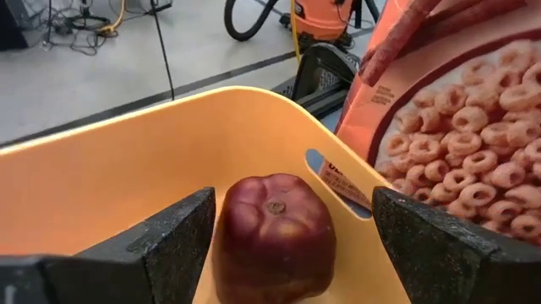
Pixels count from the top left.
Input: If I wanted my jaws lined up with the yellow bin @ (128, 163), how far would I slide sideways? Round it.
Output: left by 8 centimetres
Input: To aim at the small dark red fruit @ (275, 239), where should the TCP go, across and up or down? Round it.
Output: left by 1 centimetre / down by 1 centimetre
